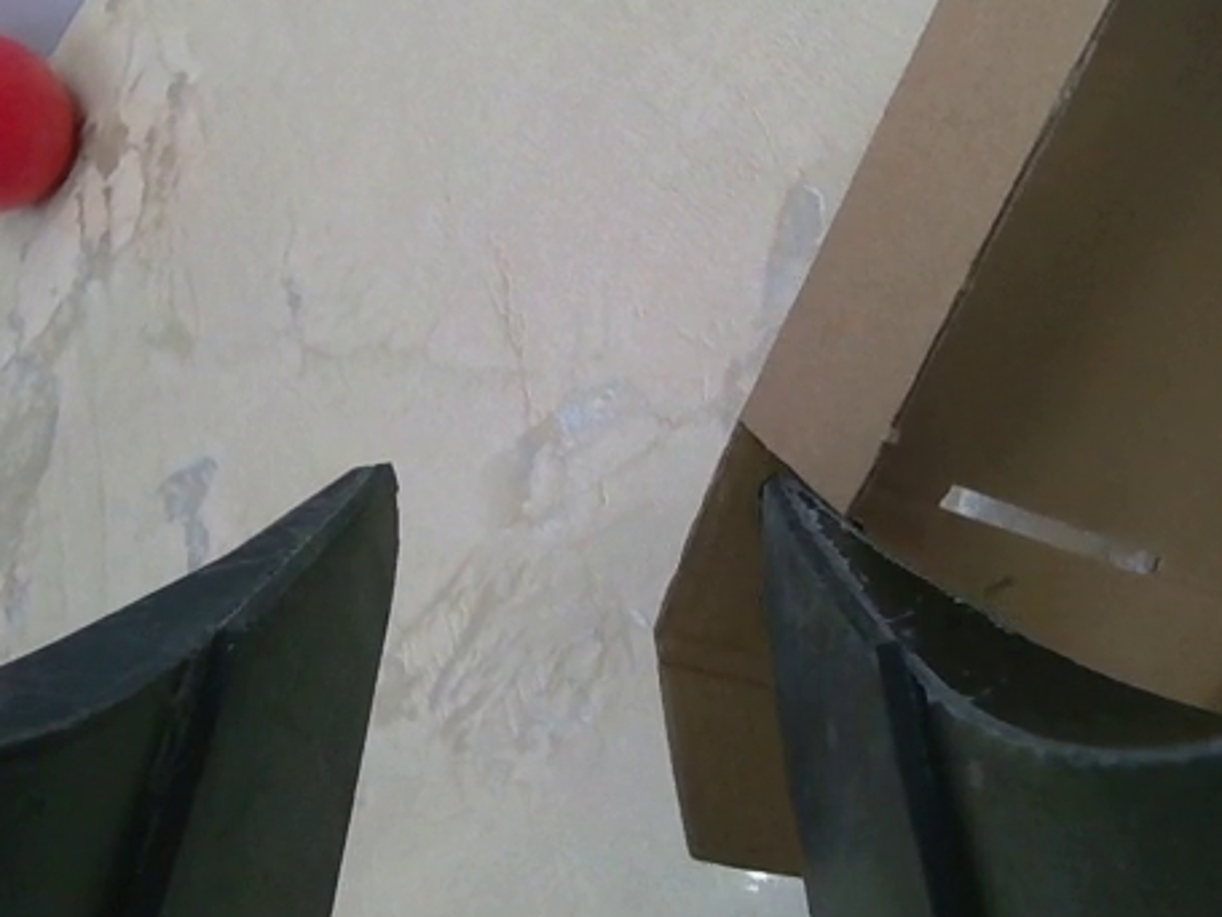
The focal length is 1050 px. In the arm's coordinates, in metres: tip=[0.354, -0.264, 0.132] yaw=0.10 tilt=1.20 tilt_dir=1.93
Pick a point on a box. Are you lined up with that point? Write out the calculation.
Box: at (1126, 347)
Going straight down, the gripper lands at: (870, 543)
Offset right in the picture ≈ 0.066 m
Offset up in the picture ≈ 0.027 m
Picture right, in the arm's axes = (cos(yaw), sin(yaw)) = (cos(0.10), sin(0.10)) = (0.995, 0.100)
Picture up, in the arm's axes = (-sin(yaw), cos(yaw)) = (-0.100, 0.995)
Move = offset right × picture right + offset up × picture up = 0.066 × (0.995, 0.100) + 0.027 × (-0.100, 0.995) = (0.063, 0.033) m
New position = tip + move = (0.354, -0.264) + (0.063, 0.033) = (0.417, -0.231) m
Distance to move = √(0.063² + 0.033²) = 0.071 m
Lined up (within 0.02 m)? 0.071 ≥ 0.02, so no
